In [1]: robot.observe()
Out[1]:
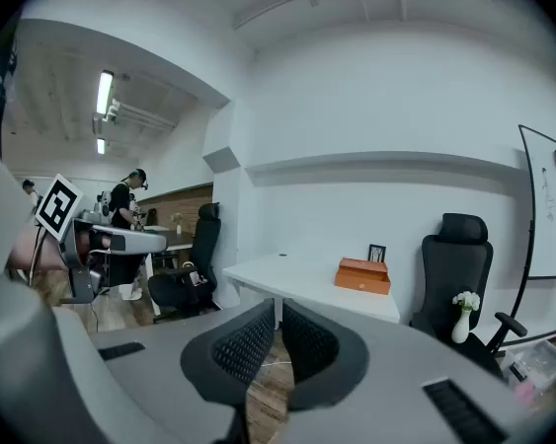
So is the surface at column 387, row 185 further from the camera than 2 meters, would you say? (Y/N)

N

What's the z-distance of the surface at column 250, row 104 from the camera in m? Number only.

1.63

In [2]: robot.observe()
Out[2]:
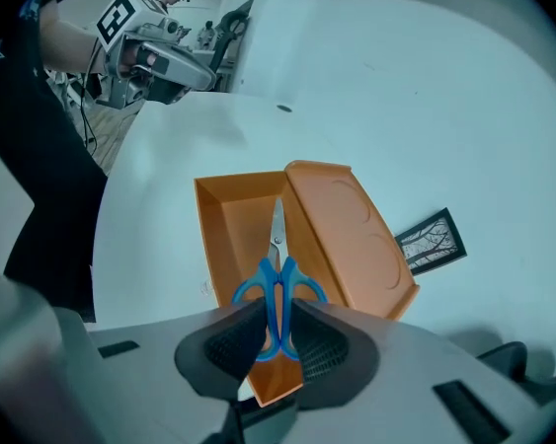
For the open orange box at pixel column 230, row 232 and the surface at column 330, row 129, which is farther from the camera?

surface at column 330, row 129

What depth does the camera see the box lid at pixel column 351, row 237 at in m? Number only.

0.23

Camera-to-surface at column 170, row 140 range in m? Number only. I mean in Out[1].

3.20

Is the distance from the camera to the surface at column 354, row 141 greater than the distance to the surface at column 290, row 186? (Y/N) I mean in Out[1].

N

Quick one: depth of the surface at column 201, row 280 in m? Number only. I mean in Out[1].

1.52

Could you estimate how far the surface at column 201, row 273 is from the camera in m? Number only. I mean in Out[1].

1.55

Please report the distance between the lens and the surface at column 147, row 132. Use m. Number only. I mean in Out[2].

0.31

